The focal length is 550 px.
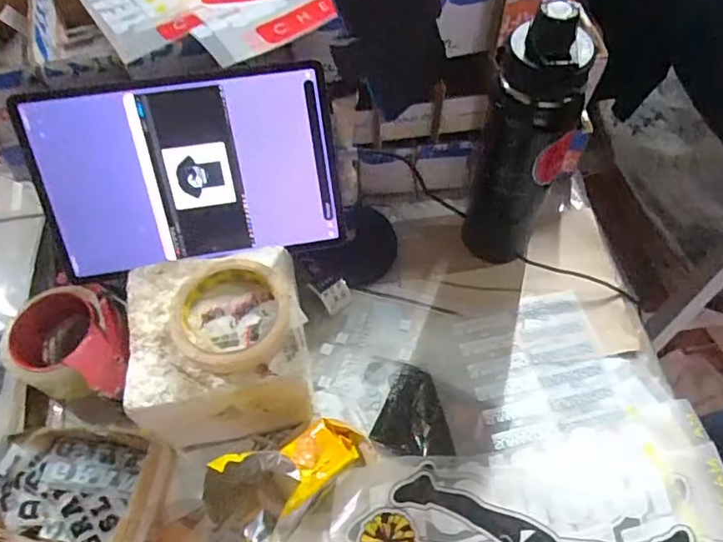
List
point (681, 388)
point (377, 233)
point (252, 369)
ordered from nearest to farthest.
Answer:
point (252, 369) → point (377, 233) → point (681, 388)

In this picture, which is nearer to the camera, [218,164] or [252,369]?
[252,369]

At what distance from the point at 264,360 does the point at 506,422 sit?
0.239m

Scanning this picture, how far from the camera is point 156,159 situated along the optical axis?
475 millimetres

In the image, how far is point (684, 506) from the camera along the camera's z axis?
459 millimetres

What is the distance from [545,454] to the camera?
504mm

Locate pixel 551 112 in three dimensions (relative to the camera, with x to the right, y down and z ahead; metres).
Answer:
(0.151, -0.125, 0.435)

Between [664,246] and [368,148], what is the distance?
86.4 cm

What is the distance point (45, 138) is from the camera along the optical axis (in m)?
0.460

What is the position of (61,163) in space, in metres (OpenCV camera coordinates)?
(-0.249, -0.090, 0.470)

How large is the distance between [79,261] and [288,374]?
0.219 m

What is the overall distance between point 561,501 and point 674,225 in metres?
0.910

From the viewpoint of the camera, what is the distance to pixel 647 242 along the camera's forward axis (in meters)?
1.194

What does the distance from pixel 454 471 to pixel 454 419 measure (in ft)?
0.163

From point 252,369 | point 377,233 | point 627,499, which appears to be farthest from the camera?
point 377,233

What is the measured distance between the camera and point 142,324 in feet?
1.506

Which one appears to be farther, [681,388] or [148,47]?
[681,388]

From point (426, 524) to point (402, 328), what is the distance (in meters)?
0.190

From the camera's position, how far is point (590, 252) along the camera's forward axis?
61.3cm

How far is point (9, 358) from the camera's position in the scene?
0.516 m

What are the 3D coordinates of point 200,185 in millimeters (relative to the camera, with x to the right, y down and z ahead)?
(-139, -74, 485)

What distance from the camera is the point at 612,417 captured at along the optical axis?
0.517m

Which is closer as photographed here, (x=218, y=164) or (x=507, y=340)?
(x=218, y=164)
